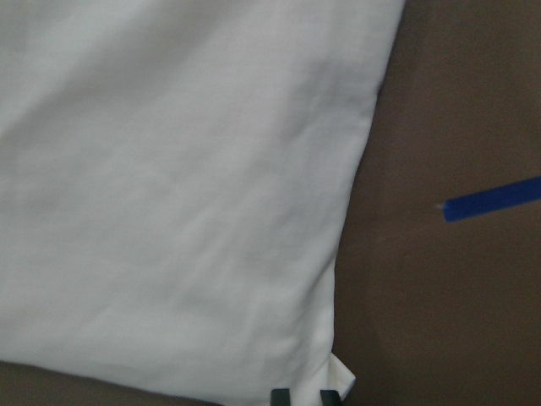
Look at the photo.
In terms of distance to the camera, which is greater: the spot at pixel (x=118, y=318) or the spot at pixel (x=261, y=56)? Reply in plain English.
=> The spot at pixel (x=118, y=318), by depth.
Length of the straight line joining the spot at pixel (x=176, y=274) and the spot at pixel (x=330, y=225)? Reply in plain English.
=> Just about 7.1 cm.
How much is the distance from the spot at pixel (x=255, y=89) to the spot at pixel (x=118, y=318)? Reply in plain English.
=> I get 12.0 cm.
